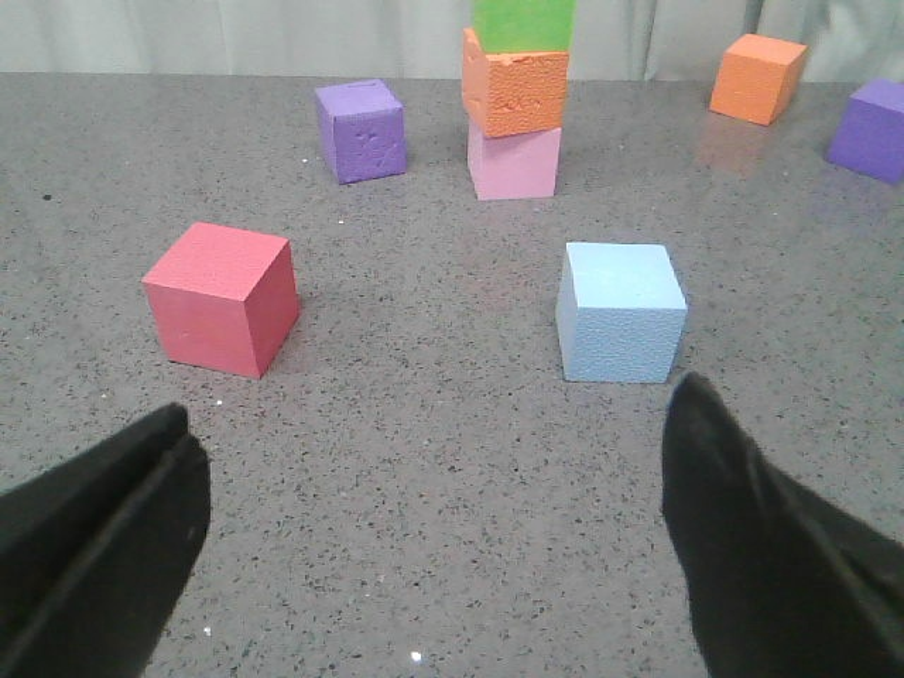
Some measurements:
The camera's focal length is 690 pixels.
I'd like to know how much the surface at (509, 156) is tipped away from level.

Approximately 88°.

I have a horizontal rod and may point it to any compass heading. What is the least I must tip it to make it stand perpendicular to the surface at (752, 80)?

Approximately 1°.

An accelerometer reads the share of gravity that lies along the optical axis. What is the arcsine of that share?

Approximately 43°.

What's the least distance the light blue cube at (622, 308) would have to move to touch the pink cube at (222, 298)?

Approximately 0.160m.

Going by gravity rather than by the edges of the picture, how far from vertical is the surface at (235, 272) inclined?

Approximately 89°.

